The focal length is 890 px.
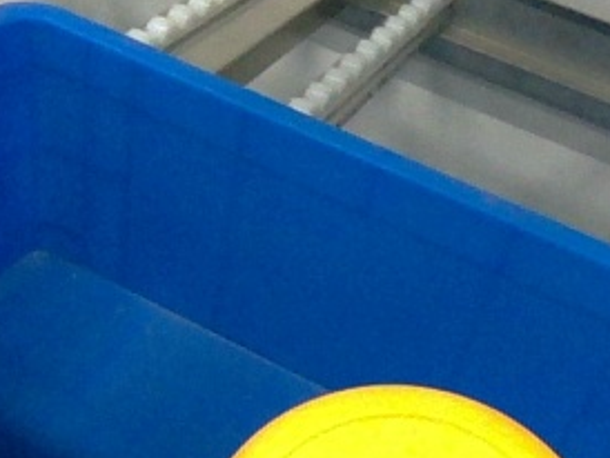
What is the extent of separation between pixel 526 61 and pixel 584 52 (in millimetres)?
60

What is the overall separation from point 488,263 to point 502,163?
0.648 m

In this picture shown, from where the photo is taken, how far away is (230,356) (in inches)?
19.89

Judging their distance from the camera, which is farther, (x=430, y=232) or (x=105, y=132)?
(x=105, y=132)

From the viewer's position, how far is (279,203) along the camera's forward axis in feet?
1.453

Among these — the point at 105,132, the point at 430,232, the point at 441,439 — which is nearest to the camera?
the point at 441,439

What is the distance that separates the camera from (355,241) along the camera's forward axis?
43.3 cm

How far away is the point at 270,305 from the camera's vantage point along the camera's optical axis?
48.3cm

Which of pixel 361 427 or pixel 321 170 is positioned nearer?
pixel 361 427

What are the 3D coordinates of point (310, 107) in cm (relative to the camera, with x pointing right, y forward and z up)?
(0.4, 78.2, 10.2)

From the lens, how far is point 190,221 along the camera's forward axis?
0.476 m

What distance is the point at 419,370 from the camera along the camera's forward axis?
1.501 ft

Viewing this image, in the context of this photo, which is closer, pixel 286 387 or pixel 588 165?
pixel 286 387

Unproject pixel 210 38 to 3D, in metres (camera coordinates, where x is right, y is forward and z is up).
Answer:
(-0.083, 0.796, 0.163)

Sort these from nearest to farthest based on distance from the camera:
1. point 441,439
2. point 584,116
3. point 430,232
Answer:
1. point 441,439
2. point 430,232
3. point 584,116

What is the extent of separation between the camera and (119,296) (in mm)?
525

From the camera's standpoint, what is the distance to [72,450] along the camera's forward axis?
447 millimetres

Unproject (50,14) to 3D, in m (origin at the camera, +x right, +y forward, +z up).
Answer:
(-0.127, 0.456, 0.106)

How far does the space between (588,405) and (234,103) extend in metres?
0.220

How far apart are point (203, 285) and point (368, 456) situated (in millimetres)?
425

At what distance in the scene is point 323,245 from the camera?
44.4 centimetres

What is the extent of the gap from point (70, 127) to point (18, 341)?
0.121 metres

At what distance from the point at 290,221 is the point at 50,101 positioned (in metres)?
0.146
